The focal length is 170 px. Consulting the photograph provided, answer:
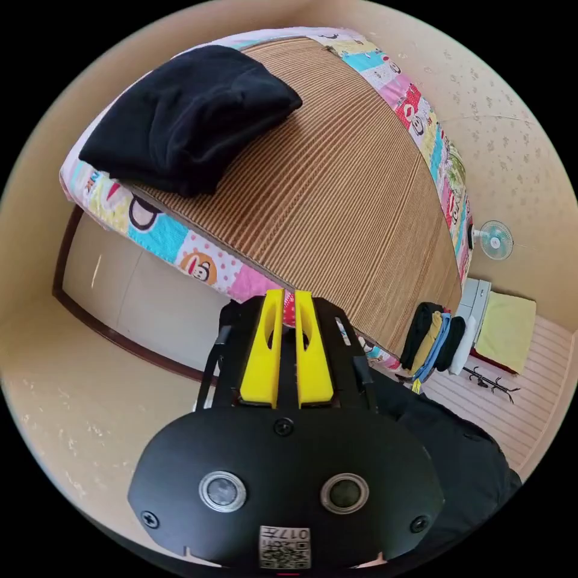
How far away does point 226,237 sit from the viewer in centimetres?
25.8

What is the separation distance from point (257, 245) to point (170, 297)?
0.675 metres

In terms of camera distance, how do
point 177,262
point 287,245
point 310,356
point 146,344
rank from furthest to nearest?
point 146,344 → point 287,245 → point 177,262 → point 310,356

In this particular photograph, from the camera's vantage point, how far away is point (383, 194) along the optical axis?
1.269 feet

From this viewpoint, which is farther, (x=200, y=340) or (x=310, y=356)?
(x=200, y=340)

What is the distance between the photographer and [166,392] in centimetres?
61.2

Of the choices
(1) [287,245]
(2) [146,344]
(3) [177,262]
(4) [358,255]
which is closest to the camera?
(3) [177,262]

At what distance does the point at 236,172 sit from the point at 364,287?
0.387 metres

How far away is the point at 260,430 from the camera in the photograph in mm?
44

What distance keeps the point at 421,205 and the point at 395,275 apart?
33.8cm

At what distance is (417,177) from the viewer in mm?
449

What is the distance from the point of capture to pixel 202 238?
24.1 centimetres

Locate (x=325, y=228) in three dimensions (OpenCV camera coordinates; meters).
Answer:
(0.071, -0.137, 0.333)

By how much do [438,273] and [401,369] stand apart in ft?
1.745

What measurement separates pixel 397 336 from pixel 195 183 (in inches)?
29.11

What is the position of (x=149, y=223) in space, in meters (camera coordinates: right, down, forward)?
(-0.225, -0.112, 0.197)

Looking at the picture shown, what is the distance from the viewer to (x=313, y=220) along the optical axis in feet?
1.043

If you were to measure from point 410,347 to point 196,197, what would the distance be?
34.72 inches

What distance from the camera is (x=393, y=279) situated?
1.570ft

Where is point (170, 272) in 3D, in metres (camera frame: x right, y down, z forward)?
(-0.566, -0.103, 0.670)

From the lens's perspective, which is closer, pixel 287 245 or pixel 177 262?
pixel 177 262

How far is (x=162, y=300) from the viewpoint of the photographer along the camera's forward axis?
683 mm

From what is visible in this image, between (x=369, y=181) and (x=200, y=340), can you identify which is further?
(x=200, y=340)
